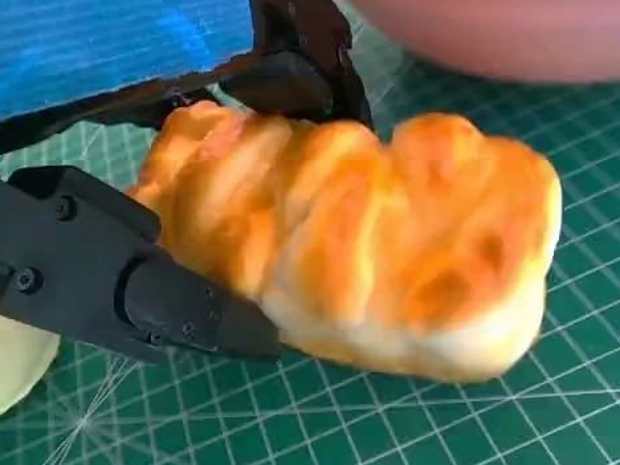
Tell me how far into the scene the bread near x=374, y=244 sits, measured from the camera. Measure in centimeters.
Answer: 12.3 cm
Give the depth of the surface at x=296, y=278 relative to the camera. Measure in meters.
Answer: 0.124 m
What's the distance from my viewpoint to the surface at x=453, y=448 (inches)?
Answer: 4.9 in
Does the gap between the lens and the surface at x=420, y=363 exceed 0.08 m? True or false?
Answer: true
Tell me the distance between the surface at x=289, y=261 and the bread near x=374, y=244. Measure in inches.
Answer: 0.8 in
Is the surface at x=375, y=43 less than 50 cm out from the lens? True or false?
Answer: true
